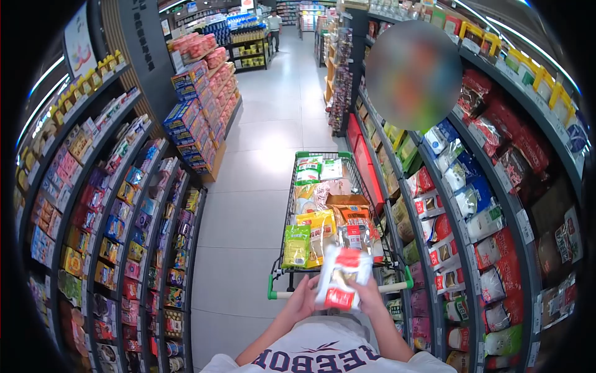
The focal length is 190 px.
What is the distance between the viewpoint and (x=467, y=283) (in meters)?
0.473

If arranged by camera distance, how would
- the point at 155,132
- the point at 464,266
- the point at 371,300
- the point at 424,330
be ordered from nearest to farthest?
1. the point at 371,300
2. the point at 464,266
3. the point at 424,330
4. the point at 155,132

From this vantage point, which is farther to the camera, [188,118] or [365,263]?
[188,118]

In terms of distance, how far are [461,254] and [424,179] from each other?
0.500 meters

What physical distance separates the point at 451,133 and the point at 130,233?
1.832 m

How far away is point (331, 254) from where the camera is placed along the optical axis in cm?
58.5

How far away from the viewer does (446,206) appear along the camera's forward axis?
0.659 metres

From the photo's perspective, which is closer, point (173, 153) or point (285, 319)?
point (285, 319)

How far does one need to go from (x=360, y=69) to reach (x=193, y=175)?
1998mm

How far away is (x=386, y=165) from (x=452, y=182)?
76.1 centimetres

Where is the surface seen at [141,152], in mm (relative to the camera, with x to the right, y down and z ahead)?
(-1219, -314, 1004)

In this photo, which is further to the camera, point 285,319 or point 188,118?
point 188,118

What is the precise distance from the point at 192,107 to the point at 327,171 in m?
1.337

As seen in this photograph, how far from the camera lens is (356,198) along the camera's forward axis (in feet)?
3.026

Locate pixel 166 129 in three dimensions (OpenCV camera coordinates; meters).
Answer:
(-1.170, -0.551, 1.237)

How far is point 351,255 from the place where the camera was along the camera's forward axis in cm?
58.1

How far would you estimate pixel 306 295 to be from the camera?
1.582 ft

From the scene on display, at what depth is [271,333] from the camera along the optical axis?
1.286 feet

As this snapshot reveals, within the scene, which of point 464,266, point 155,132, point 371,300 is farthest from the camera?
point 155,132

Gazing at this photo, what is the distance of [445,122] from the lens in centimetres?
69.1

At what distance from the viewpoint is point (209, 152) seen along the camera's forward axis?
5.773ft

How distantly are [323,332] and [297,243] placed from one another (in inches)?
16.37

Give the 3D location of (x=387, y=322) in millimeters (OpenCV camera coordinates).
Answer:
(206, 317, 366)
